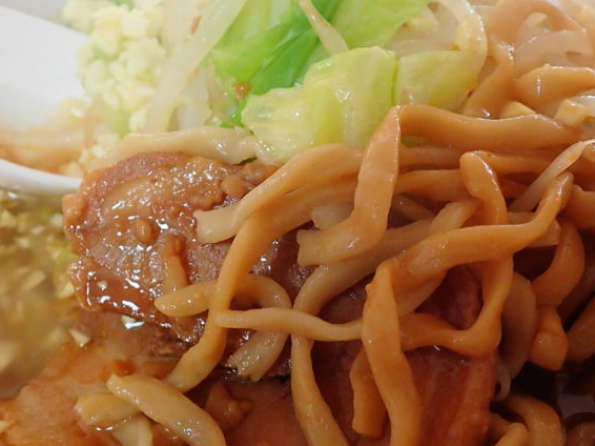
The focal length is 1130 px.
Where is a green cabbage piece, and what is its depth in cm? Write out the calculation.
Position in the image: (355, 98)
Endpoints: (249, 127), (475, 61)
Size in pixels = √((475 - 249)² + (127 - 61)²) = 235 px
True size ≈ 4.8 cm
Distance from the camera = focal length × true size / size in pixels = 1130 × 4.8 / 235 = 23.1 cm
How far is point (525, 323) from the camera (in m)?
0.226
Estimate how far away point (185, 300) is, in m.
0.226
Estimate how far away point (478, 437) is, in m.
0.214
